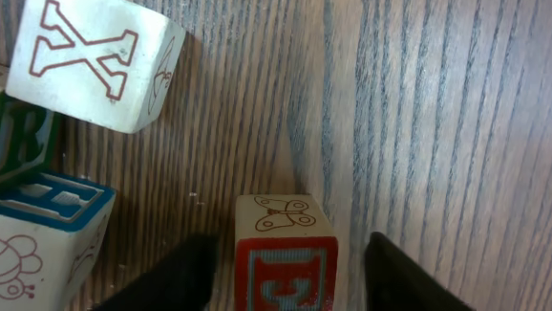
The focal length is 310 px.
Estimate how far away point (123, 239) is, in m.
0.11
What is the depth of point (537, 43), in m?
0.12
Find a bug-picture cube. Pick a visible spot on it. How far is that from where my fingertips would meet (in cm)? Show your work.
Where the fingertips would meet: at (275, 249), depth ≈ 9.5 cm
Bug-picture cube: at (285, 237), depth ≈ 8.6 cm
Forward = object depth − fingertip depth = 8.6 − 9.5 = -0.9 cm
Right of the fingertips ≈ 0.3 cm
Down from the fingertips ≈ -0.6 cm
Distance = √(forward² + right² + down²) = √((-0.9)² + 0.3² + (-0.6)²) = 1.1 cm
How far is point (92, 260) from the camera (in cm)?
9.9
